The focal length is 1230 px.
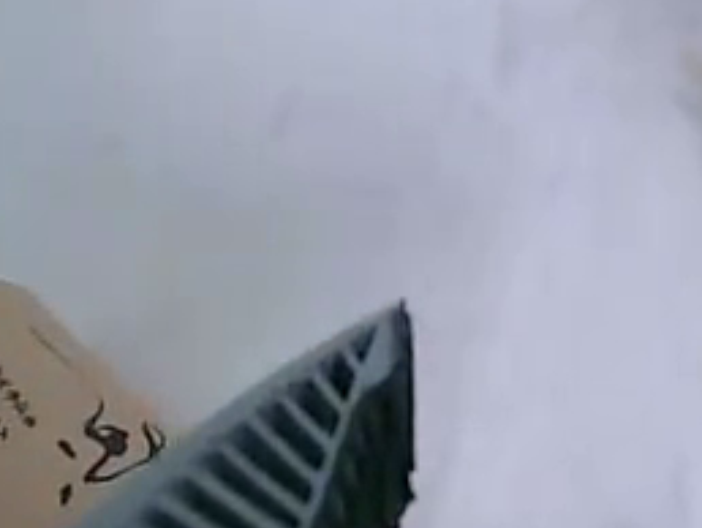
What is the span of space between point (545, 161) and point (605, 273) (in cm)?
2.7

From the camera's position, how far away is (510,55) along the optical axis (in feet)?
0.863

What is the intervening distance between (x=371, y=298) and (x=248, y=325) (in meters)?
0.028

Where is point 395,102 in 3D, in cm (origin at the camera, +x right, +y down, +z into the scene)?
(1.0, -3.6, 26.9)

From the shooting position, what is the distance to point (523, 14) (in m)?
0.264

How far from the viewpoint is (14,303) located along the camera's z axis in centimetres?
24.5

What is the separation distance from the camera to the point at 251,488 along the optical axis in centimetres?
10.6

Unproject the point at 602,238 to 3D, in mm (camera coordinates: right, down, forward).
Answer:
(52, -5, 250)

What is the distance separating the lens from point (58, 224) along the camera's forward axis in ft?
0.959

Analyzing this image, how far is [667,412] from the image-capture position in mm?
237

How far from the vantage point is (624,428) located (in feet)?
0.784

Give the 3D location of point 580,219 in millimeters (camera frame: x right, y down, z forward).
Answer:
(47, -9, 252)

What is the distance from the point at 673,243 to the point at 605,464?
0.149 ft

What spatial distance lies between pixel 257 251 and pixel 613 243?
3.06 inches

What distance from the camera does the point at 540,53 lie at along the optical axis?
0.261m

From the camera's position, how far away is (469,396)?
24.9cm

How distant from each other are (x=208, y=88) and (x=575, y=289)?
0.322 ft

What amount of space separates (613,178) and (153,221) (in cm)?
10.4
